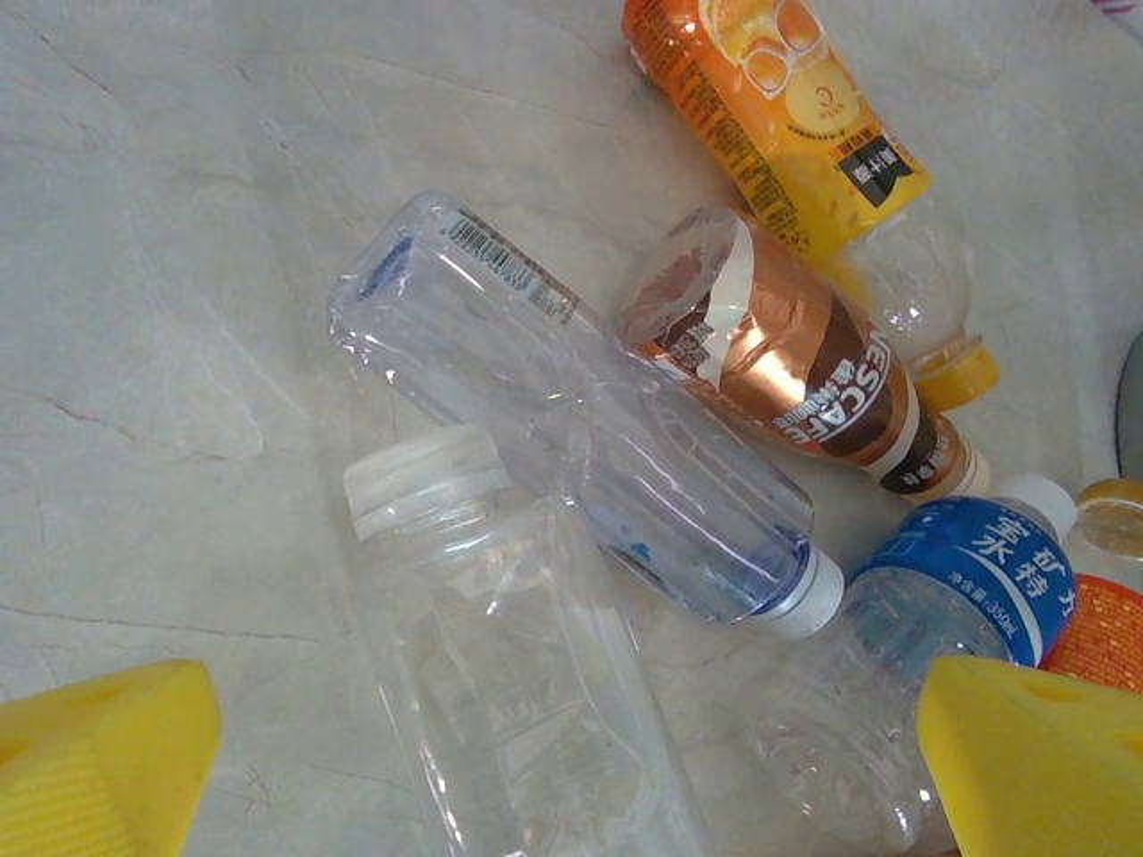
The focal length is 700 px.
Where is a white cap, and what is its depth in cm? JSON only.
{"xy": [442, 468], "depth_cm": 16.8}
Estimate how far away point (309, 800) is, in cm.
19.5
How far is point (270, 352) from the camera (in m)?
0.216
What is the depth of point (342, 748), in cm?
20.1
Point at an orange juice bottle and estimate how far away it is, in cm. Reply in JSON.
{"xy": [752, 72], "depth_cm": 24.9}
